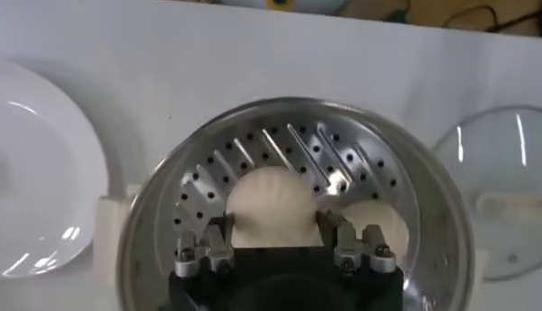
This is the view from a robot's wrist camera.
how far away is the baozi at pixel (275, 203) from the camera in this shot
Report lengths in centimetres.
23.3 centimetres
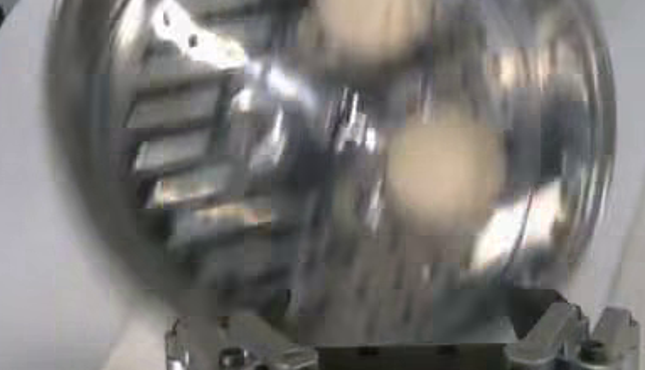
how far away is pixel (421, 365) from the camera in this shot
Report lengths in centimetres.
15.2 centimetres
